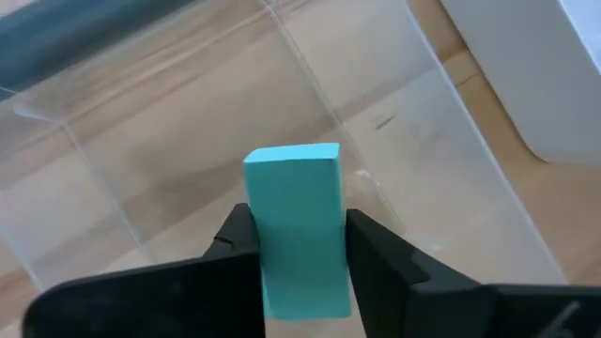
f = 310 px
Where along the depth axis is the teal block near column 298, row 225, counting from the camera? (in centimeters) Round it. 9 cm.
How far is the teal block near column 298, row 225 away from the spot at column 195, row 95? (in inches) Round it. 4 in.
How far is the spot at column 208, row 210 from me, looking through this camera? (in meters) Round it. 0.16 m.
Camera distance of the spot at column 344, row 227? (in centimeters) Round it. 10 cm.
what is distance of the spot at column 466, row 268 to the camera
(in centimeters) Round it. 17 cm.
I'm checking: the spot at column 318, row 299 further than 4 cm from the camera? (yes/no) Yes.
